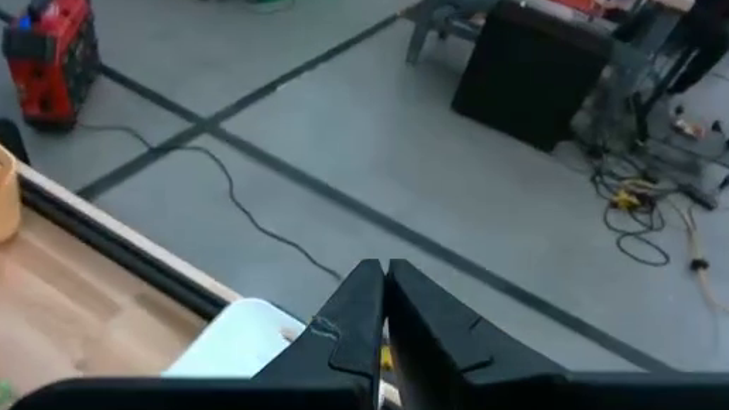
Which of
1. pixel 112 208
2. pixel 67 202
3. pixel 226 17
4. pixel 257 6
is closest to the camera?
pixel 67 202

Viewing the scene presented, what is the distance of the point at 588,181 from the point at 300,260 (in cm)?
159.4

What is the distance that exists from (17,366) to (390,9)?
348.1cm

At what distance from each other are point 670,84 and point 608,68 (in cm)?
72.6

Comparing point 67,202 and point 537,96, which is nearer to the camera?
point 67,202

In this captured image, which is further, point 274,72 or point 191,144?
point 274,72

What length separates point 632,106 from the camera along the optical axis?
2761 millimetres

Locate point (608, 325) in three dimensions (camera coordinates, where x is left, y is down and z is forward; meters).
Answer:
(-0.884, 0.439, 1.693)

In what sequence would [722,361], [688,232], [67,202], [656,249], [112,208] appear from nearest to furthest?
[67,202] → [112,208] → [722,361] → [656,249] → [688,232]

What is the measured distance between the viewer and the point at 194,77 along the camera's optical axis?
2242mm

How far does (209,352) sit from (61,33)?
1.72 m

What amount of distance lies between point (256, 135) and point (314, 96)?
46.1cm

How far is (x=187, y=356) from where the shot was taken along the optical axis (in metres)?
0.32

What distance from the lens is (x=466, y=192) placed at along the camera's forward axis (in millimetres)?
2061

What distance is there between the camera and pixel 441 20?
279.5 cm

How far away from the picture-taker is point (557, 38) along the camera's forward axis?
6.803 ft

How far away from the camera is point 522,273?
1.78 metres

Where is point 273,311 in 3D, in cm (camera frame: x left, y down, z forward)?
(7.4, 8.6, 37.1)

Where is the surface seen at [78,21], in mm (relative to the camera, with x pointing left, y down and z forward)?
(1119, -715, 1748)

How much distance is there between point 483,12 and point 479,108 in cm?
50.3

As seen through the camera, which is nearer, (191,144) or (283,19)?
(191,144)

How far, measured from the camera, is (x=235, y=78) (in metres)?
2.31

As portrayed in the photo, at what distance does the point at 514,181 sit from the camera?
221.2 centimetres
